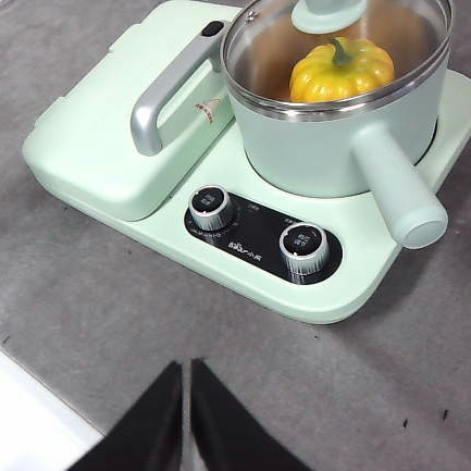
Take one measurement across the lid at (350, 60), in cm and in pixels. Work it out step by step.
True size ≈ 14.7 cm
Edge pixels: (222, 60), (442, 60)
Size in pixels = 442 - 222 = 220 px
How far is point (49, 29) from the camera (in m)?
0.772
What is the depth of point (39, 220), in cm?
54.3
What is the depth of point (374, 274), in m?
0.336
